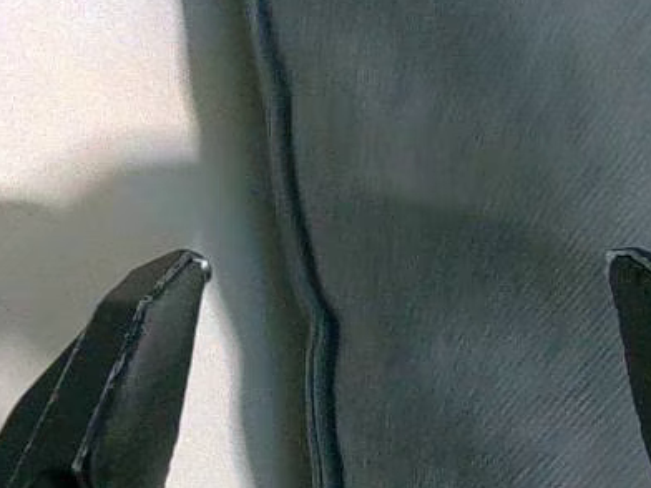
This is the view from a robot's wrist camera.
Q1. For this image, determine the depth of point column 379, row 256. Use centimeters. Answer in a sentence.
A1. Point column 379, row 256 lies at roughly 14.4 centimeters from the camera.

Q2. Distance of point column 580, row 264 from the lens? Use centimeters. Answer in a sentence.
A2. From the look of it, point column 580, row 264 is 11.7 centimeters from the camera.

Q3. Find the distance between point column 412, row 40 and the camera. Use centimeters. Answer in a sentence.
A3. Looking through the camera, point column 412, row 40 is about 13.1 centimeters away.

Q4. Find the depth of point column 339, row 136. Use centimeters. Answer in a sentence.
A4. The distance between the camera and point column 339, row 136 comes out to 14.9 centimeters.

